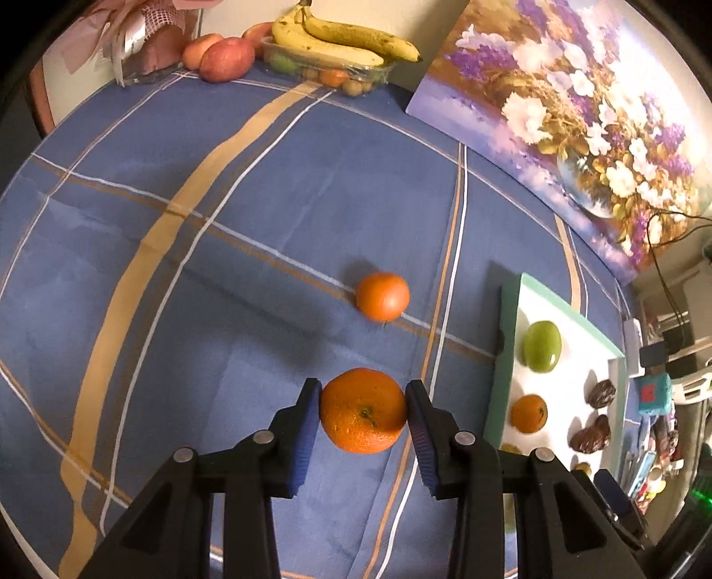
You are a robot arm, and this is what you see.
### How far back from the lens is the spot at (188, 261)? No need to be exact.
6 in.

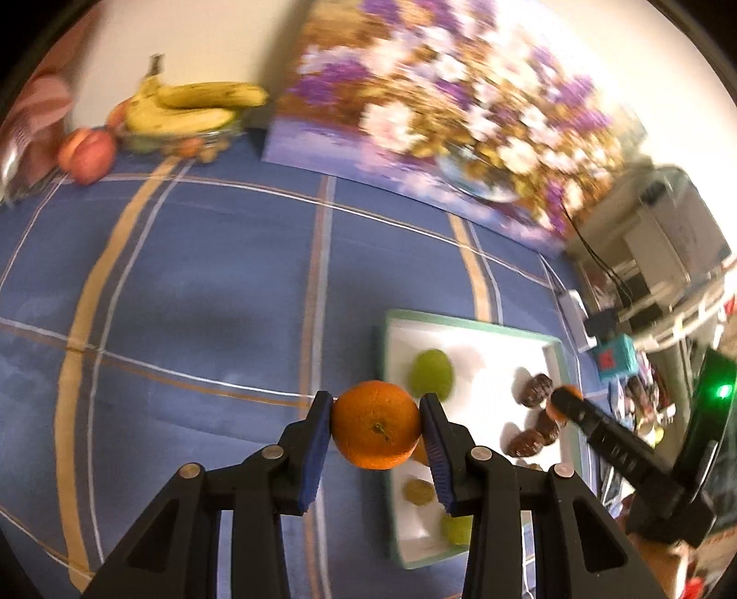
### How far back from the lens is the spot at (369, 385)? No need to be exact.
4 in.

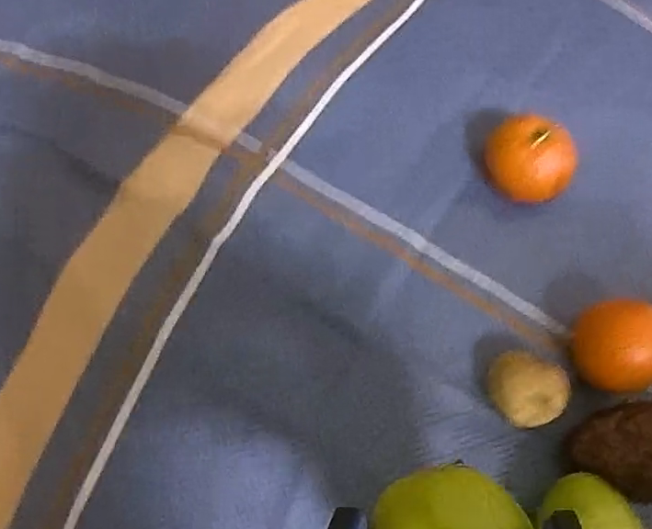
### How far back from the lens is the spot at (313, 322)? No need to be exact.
7 in.

